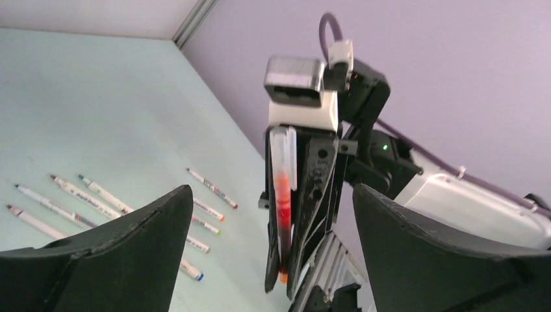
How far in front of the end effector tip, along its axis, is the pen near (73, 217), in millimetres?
Around 94mm
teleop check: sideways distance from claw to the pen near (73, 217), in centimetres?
Left: 27.2cm
